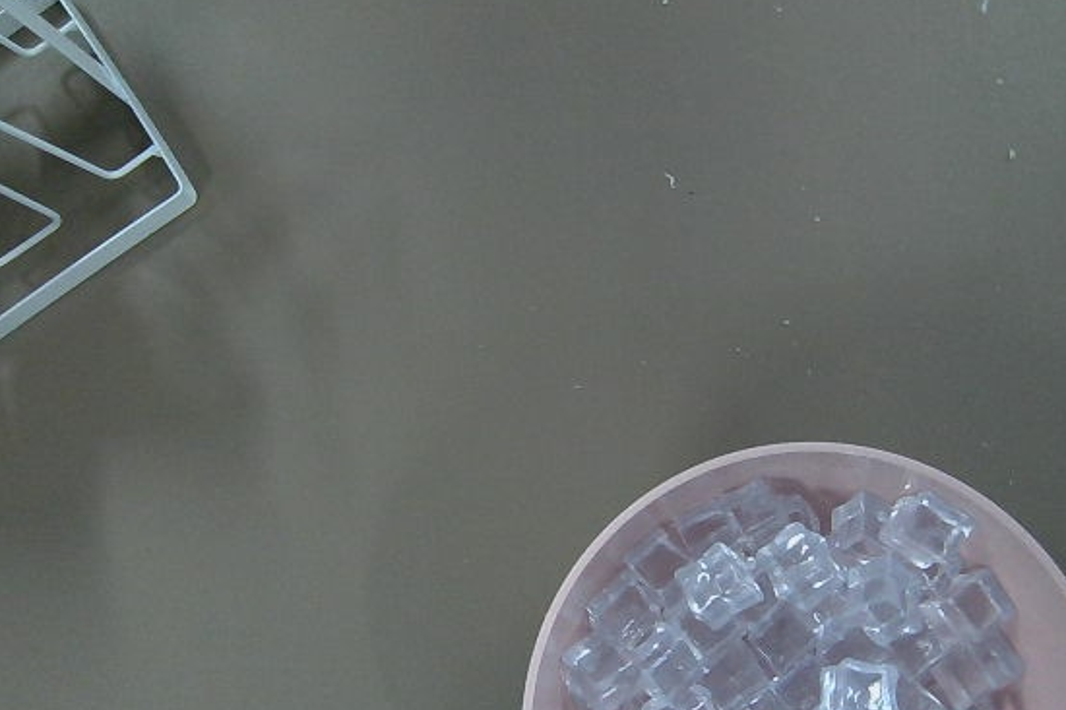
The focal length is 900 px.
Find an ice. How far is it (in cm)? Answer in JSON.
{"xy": [718, 586], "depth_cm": 33.9}
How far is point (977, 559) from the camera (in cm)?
32.3
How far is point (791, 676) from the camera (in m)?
0.339
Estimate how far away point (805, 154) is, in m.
0.413
